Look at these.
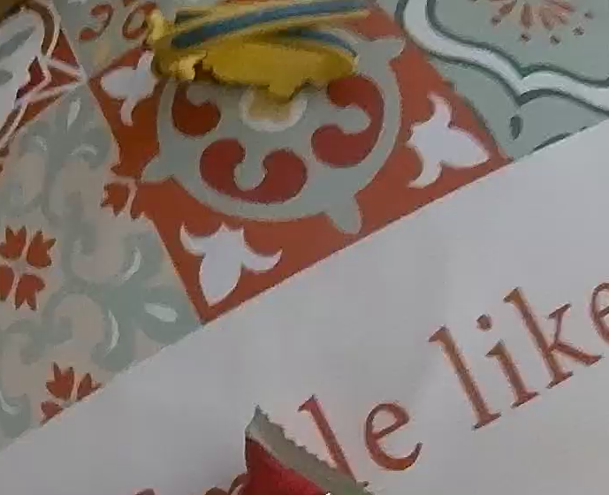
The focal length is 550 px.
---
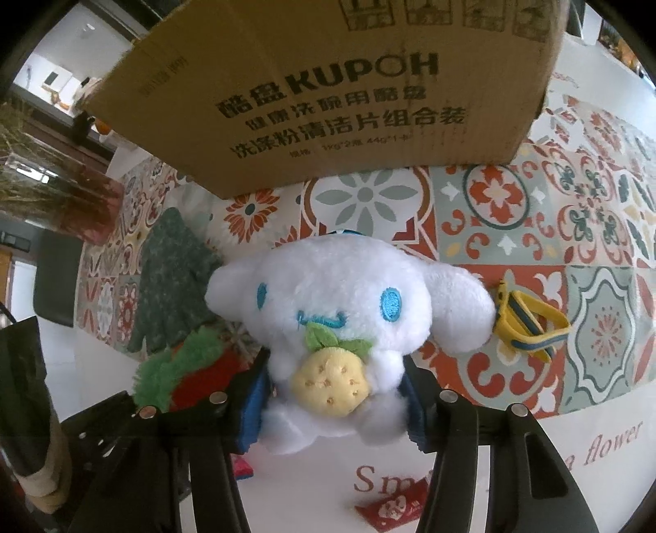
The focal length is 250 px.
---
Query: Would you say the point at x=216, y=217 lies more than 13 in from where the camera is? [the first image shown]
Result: No.
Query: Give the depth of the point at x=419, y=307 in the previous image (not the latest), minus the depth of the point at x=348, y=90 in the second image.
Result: 1.7 in.
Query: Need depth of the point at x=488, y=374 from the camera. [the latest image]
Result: 4.8 in.
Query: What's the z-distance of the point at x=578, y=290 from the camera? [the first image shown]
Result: 5.0 in.
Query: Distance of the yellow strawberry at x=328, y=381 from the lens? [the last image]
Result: 3.2 in.
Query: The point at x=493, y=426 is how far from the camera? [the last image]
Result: 2.4 in.
